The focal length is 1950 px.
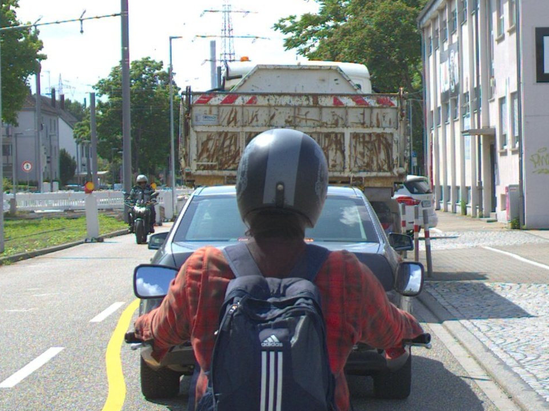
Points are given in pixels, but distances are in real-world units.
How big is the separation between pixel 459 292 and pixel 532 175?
27952 mm

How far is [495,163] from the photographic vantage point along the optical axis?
6328 centimetres

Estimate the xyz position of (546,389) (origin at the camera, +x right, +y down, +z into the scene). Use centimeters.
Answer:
(194, 131, 1386)

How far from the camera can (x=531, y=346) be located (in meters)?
16.9

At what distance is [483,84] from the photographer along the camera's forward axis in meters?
66.6

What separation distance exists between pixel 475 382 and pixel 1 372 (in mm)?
3710

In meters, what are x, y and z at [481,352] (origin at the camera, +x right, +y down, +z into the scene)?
(1.82, 1.29, 17.02)

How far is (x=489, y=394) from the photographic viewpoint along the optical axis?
13.7 m

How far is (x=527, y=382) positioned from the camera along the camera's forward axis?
14300 millimetres

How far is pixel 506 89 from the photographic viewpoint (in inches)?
2326

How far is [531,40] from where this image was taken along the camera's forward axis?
51.6 meters

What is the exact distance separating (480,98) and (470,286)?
43078 millimetres

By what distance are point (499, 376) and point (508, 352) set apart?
4.76ft

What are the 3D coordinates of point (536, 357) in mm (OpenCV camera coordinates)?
(2152, 1249, 15954)

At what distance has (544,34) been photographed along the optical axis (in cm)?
4935

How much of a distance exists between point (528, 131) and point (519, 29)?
4282mm

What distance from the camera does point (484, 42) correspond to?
218ft
